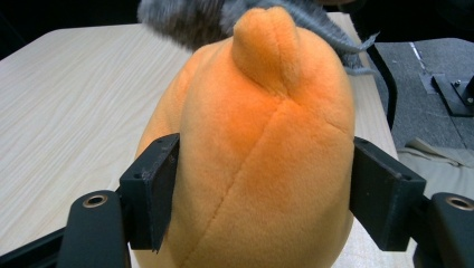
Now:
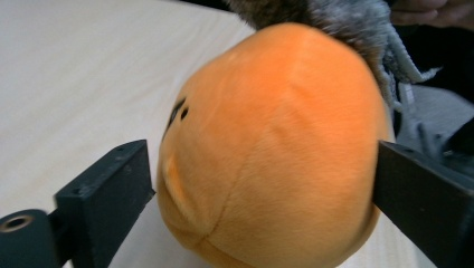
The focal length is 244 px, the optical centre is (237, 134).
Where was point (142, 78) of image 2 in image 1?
[137, 99]
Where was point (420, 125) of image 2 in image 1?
[434, 79]
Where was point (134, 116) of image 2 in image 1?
[136, 133]
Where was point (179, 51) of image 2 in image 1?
[166, 67]
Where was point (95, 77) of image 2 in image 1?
[97, 108]
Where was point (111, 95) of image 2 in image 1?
[113, 120]
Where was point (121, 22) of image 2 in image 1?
[111, 55]
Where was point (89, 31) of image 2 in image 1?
[86, 70]
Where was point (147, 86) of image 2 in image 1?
[142, 104]
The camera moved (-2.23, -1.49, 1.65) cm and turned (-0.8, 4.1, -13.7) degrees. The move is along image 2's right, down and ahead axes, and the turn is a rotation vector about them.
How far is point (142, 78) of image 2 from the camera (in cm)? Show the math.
Same point in image 1: (137, 99)
Lens distortion: small
Corrected for the turn = (137, 99) rotated by (0.8, -4.1, 13.7) degrees = (128, 69)
Disparity in x = 128 - 142 = -14 px
Pixels from centre = 128 - 237 = -109 px
Depth = (focal length * move right - pixels from centre * move ahead) / disparity = (244 * (-2.23) - (-109) * 1.65) / (-14) = (-544.12 - (-179.85)) / (-14) = -364.27 / (-14) = 26.0 cm
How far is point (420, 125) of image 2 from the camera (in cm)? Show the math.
Same point in image 1: (434, 79)
Lens distortion: small
Corrected for the turn = (434, 79) rotated by (0.8, -4.1, 13.7) degrees = (414, 122)
Disparity in x = 414 - 420 = -6 px, too small to triangulate
Estimated depth: about 126.2 cm
